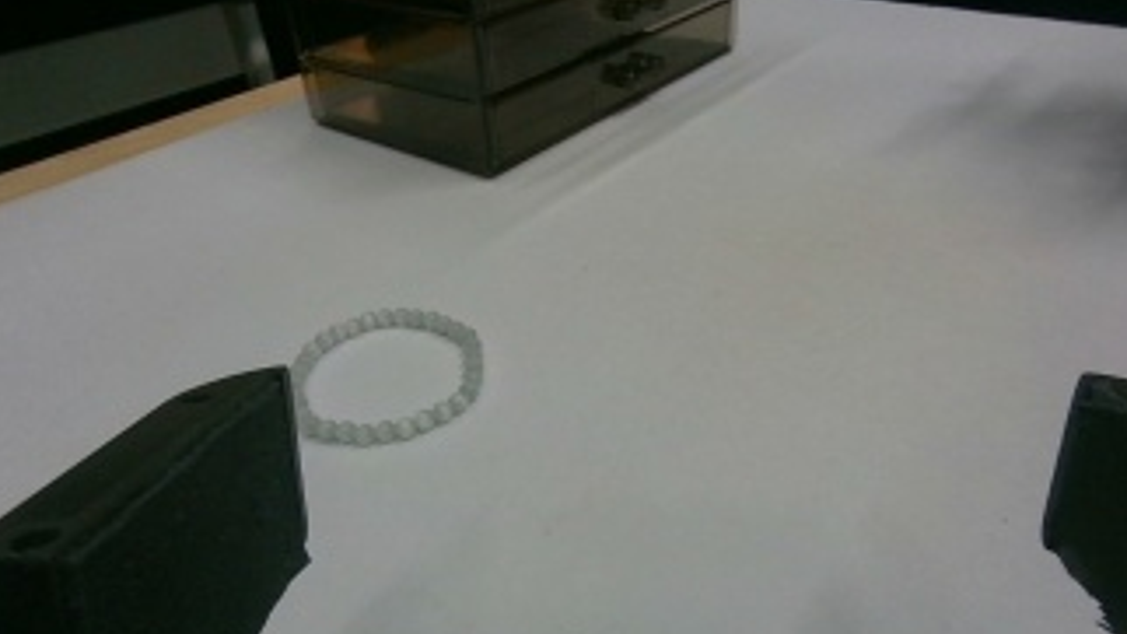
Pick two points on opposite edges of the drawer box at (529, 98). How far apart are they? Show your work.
Actual size ≈ 20.2 cm
Edges: (337, 129), (686, 73)
Apparent size = √((686 − 337)² + (129 − 73)²) = 353 px
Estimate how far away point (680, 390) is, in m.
0.230
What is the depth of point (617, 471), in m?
0.204
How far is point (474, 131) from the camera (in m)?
0.342
